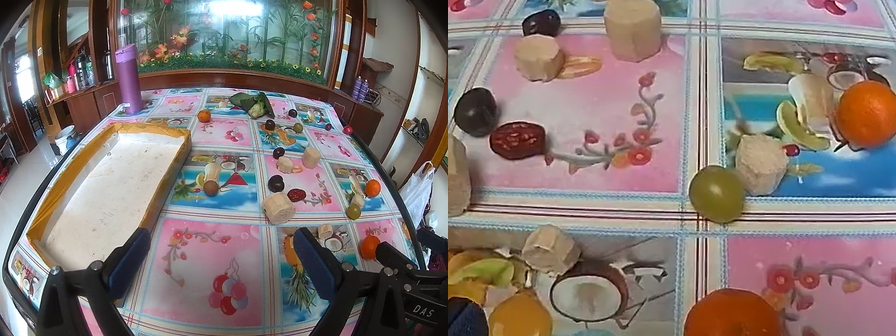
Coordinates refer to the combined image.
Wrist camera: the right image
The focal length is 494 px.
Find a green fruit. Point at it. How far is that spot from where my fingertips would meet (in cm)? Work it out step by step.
Where the fingertips would meet: pixel (694, 294), depth: about 12.9 cm
Green fruit: pixel (716, 191), depth: about 21.4 cm
Ahead = object depth - fingertip depth = 21.4 - 12.9 = 8.5 cm
Right of the fingertips: about 1.0 cm
Down from the fingertips: about -2.2 cm
Straight-line distance = sqrt(ahead^2 + right^2 + down^2) = sqrt(8.5^2 + 1.0^2 + (-2.2)^2) = 8.8 cm
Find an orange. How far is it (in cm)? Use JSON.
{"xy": [732, 333], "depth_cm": 16.2}
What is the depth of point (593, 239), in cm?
21.7
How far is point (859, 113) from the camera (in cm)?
23.7
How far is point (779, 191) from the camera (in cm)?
23.7
